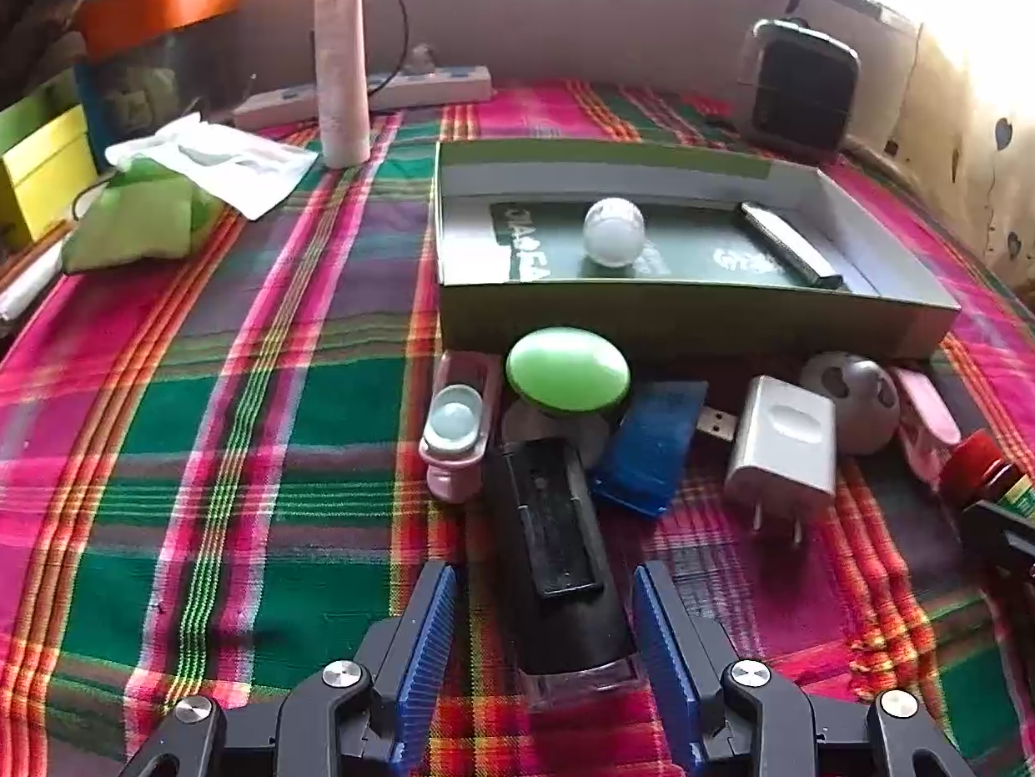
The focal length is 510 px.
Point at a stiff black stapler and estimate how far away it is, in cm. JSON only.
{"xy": [557, 550], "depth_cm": 11.3}
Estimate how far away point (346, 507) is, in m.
0.140
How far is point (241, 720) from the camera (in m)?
0.065
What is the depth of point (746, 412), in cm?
15.1
